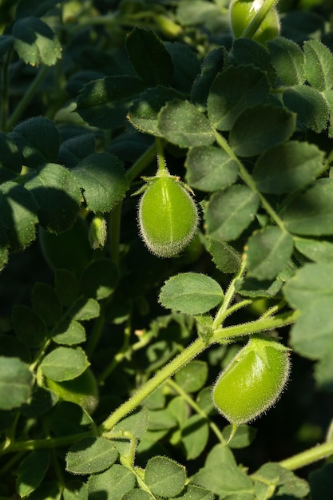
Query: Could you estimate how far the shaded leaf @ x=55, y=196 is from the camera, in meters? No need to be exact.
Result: Roughly 0.24 meters from the viewpoint.
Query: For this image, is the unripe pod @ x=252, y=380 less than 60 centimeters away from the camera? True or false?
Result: True
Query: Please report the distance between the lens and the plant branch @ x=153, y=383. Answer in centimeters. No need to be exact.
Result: Depth: 25 centimeters.
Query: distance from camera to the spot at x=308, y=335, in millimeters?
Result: Looks like 202 millimeters.
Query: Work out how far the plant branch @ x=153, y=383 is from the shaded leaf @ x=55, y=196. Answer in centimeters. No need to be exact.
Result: The distance is about 5 centimeters.
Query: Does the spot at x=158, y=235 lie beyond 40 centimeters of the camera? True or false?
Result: False
